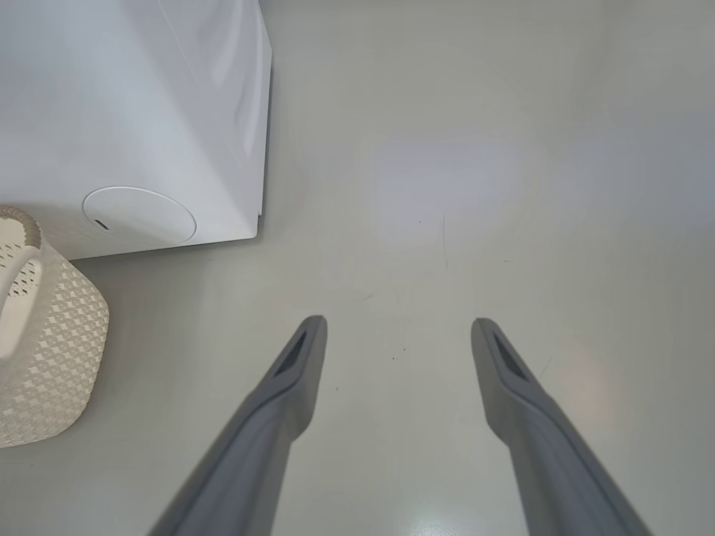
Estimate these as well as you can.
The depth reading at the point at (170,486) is 33.5 centimetres.
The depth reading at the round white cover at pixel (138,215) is 38.7 centimetres.
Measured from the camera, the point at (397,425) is 33.3 centimetres away.
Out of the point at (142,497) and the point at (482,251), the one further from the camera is the point at (482,251).
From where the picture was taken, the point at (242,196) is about 40.0 centimetres away.
